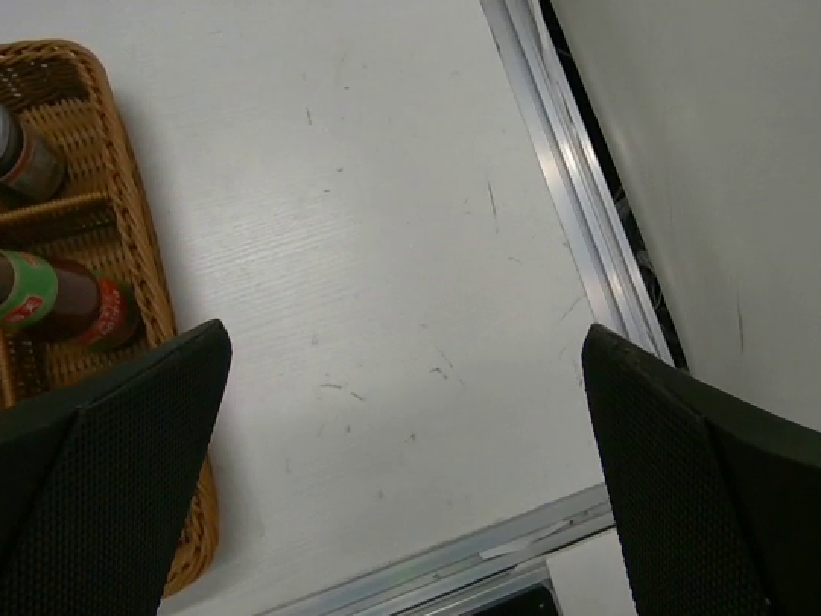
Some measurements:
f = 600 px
approach-axis distance from the jaw tips to the wicker tray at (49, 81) (cm): 31.4
end effector lateral offset to the wicker tray (cm; positive means right): -28.6
